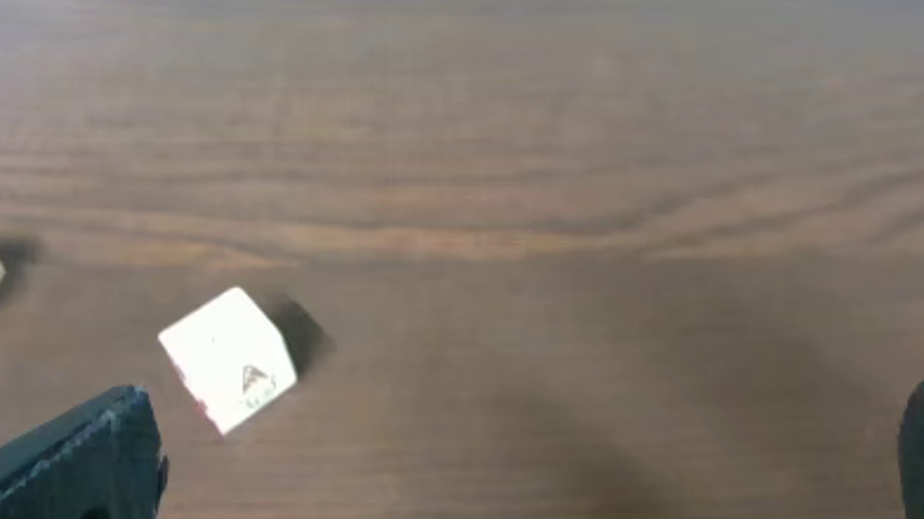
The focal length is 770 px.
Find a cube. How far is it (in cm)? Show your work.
Location: (225, 343)
Endpoints: (199, 309), (263, 405)
Size in the image = sqrt((263 - 199)**2 + (405 - 309)**2) = 115 px
Real size ~ 3.9 cm
Depth = focal length * real size / size in the image = 770 * 3.9 / 115 = 26.1 cm
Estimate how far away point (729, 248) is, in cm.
32.0
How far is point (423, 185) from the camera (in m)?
0.344
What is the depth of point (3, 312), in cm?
29.0
